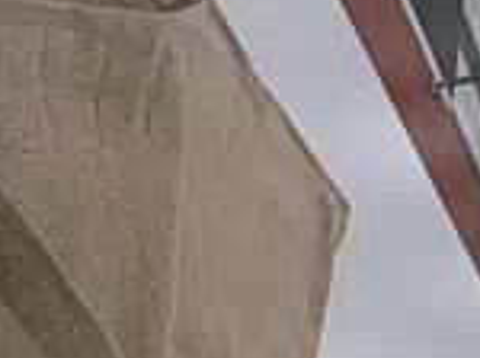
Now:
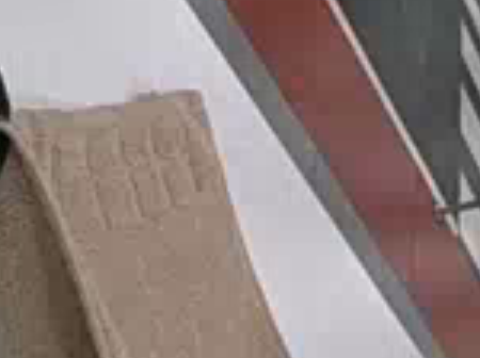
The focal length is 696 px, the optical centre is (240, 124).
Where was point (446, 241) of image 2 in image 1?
[439, 114]
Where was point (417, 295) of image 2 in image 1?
hidden
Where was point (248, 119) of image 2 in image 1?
out of view
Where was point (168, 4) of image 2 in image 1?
out of view
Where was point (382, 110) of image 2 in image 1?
out of view
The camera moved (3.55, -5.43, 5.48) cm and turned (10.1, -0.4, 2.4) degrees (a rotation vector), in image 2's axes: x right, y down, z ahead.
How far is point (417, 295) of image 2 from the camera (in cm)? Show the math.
In image 1: hidden, so can't triangulate
Depth ~ 324.8 cm
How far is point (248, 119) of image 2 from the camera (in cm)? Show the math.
In image 1: out of view, so can't triangulate
Depth ~ 53.7 cm
